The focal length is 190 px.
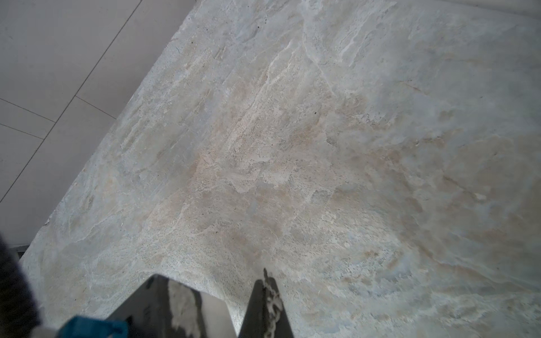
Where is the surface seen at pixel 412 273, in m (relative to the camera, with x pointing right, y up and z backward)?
(0.141, -0.082, -0.177)

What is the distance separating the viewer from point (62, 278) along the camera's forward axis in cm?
32.5

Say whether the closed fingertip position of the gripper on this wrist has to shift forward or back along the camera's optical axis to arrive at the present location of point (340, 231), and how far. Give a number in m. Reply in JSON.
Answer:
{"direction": "forward", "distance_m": 0.109}

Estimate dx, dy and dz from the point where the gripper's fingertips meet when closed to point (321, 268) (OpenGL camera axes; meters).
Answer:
(0.063, -0.038, -0.107)

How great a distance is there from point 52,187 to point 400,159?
64.1 cm

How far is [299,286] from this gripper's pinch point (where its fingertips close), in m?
0.13

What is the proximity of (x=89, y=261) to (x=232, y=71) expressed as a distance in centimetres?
37.6

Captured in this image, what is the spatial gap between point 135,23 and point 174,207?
366 mm

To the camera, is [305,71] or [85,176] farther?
[85,176]

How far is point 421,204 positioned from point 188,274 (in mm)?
279

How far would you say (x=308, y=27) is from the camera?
0.28 metres

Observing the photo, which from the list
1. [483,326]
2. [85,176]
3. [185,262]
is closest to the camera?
[483,326]

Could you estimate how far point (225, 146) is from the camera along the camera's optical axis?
0.28 m

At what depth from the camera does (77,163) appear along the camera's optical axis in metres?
0.42

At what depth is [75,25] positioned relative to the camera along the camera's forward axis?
1.065 ft

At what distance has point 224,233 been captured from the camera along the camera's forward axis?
0.25 m

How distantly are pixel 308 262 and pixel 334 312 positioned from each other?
4.9 cm

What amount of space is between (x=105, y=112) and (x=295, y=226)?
47.1 centimetres

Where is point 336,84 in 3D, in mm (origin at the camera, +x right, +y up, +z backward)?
(96, 114, -245)

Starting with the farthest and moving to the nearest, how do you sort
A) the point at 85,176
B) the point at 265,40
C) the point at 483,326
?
the point at 85,176, the point at 265,40, the point at 483,326

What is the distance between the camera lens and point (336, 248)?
0.663ft

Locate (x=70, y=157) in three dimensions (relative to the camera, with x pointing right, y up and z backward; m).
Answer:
(-0.413, 0.045, -0.408)

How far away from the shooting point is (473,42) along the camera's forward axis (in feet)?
0.67

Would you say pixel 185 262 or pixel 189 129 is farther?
pixel 189 129

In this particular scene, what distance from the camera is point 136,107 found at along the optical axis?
1.209ft

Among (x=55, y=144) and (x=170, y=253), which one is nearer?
(x=170, y=253)

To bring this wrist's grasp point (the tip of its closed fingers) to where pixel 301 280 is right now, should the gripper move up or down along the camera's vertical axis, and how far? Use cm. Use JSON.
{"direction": "down", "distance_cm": 5.2}
